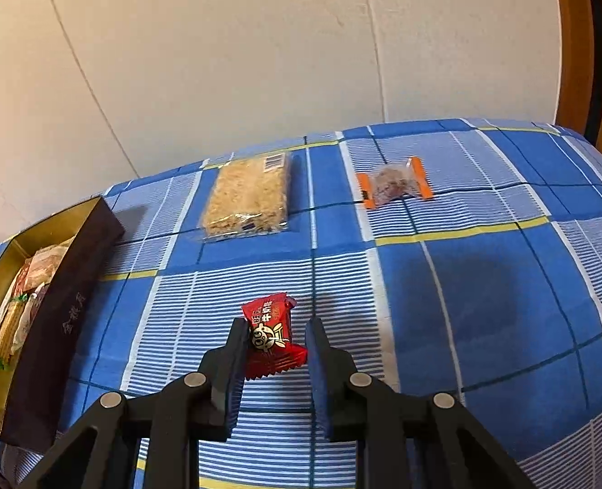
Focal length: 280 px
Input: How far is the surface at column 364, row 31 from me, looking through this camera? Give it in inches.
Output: Roughly 10.3 inches from the viewpoint.
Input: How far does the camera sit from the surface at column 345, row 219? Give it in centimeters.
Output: About 21.6 centimeters.
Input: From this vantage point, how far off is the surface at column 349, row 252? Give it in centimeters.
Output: It's roughly 19.3 centimeters from the lens.
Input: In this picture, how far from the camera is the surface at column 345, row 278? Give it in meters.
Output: 0.179 meters from the camera.
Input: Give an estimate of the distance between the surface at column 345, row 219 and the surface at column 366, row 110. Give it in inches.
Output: They're about 8.4 inches apart.
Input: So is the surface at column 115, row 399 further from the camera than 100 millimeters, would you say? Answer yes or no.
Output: no
